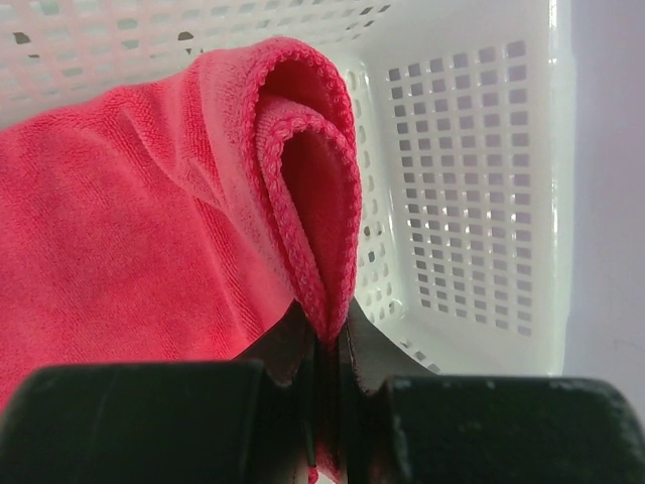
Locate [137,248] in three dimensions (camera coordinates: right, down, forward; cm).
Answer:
(-9.1, 0.0, 18.6)

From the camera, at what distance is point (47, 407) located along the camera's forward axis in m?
0.031

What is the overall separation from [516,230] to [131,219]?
199 millimetres

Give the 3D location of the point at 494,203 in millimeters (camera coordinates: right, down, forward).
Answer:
(92, -25, 222)

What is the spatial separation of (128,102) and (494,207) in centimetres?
19.2

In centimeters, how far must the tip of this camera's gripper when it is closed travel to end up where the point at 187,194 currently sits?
8.9

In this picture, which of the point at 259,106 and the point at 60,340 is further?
the point at 60,340

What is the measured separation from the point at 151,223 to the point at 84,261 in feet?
0.109

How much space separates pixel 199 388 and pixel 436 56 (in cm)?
22.1

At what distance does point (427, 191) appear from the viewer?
0.251m

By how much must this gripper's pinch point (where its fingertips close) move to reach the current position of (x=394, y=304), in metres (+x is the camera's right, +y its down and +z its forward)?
(0.049, 0.023, 0.145)

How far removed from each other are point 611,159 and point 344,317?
163 millimetres

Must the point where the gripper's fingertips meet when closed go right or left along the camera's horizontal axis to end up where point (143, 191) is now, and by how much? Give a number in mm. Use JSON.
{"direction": "left", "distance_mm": 85}

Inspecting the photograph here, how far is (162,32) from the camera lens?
159 mm

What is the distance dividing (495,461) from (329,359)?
68 millimetres

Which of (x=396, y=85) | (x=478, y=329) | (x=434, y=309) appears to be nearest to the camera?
(x=396, y=85)

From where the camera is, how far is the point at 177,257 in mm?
192

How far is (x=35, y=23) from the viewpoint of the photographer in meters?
0.130

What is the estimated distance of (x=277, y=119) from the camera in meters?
0.091

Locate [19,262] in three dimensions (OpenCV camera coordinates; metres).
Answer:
(-0.131, 0.006, 0.165)

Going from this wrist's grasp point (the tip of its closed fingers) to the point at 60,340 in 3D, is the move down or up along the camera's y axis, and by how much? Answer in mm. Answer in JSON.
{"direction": "down", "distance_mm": 23}

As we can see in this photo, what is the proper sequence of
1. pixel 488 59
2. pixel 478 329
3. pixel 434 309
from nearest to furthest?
pixel 488 59 < pixel 478 329 < pixel 434 309

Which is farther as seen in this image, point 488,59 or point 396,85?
point 396,85

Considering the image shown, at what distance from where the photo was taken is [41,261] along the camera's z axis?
0.169m

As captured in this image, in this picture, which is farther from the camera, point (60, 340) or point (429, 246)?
point (429, 246)

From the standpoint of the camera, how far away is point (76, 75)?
169 millimetres

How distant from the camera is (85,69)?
0.167m
